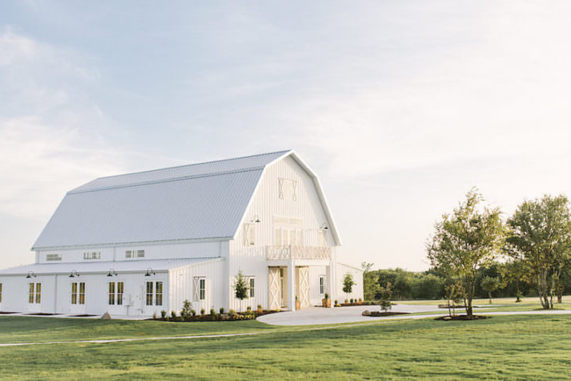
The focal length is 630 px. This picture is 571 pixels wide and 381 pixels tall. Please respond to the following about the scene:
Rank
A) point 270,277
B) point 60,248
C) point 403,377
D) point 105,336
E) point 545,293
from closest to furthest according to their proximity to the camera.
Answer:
point 403,377 → point 105,336 → point 545,293 → point 270,277 → point 60,248

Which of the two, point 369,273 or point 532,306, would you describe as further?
point 369,273

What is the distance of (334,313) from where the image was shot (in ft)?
111

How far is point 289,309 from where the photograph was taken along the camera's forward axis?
3624 cm

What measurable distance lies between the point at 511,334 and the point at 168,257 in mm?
23087

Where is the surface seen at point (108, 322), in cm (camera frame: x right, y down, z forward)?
(-830, 621, 2965)

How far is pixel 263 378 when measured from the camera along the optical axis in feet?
41.1

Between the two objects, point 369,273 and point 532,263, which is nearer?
point 532,263

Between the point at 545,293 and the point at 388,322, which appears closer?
the point at 388,322

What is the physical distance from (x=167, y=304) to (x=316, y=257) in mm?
10676

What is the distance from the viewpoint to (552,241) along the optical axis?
30255 mm

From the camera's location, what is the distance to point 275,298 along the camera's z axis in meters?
37.6

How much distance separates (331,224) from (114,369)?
2853cm

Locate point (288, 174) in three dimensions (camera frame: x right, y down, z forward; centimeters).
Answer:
(21, -101, 3991)

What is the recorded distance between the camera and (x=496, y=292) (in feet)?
179

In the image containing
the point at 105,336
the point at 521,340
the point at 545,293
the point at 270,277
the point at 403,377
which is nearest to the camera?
the point at 403,377

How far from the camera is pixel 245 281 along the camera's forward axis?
116ft

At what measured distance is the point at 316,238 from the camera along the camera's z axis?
4151 cm

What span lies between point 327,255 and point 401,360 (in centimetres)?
2518

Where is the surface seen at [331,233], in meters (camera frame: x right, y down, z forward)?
(3.12, 2.90, 42.73)

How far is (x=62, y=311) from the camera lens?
123 ft

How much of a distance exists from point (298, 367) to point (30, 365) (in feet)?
23.5

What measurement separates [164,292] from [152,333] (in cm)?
684
